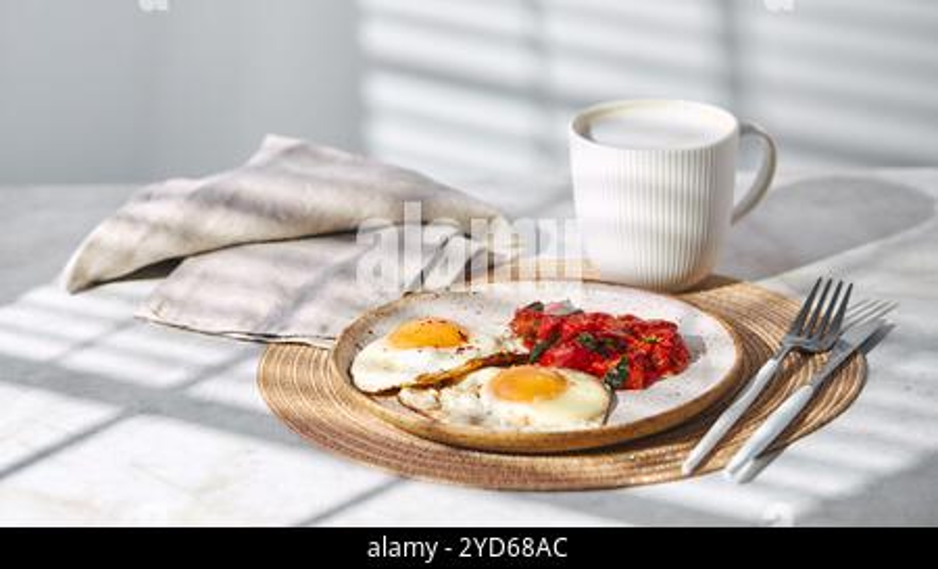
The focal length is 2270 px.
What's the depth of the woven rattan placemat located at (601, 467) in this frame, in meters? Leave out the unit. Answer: 1.30
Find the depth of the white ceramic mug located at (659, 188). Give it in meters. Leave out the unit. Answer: 1.48
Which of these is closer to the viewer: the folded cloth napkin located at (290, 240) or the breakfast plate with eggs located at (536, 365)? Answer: breakfast plate with eggs
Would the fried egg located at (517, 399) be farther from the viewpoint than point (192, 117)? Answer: no
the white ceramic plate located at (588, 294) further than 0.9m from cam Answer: yes
